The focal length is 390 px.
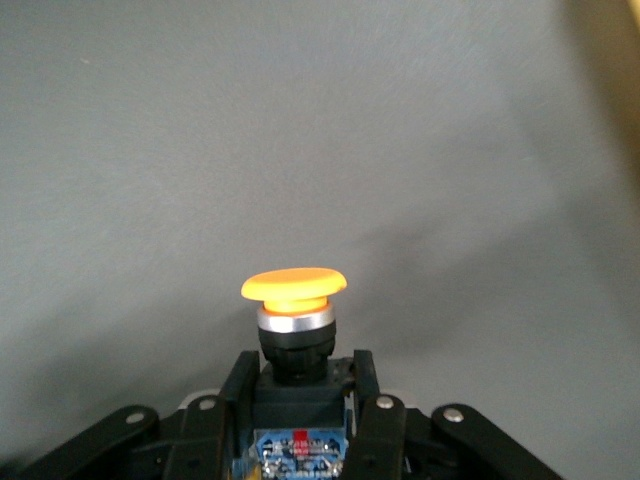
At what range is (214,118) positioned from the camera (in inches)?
9.08

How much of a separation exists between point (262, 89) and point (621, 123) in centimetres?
21.1

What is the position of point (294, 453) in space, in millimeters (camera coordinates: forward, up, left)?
(134, -74, 10)

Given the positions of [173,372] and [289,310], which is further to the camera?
[173,372]

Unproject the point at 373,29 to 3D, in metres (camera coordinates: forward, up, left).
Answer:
(0.219, 0.121, -0.029)

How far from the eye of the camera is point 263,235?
0.797ft

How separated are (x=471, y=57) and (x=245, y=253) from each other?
0.583ft

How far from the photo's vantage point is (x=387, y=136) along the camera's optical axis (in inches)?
9.06

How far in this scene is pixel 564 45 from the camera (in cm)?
21.7

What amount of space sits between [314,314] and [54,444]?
0.265m

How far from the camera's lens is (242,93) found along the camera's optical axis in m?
0.228

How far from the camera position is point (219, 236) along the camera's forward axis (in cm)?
24.4

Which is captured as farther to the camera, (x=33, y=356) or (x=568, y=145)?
(x=33, y=356)

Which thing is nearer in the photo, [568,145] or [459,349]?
[568,145]

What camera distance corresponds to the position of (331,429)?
13.2 cm

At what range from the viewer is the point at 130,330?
0.257m

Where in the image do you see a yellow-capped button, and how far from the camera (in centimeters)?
(296,300), 13.4 centimeters

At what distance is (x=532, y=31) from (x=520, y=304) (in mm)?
162
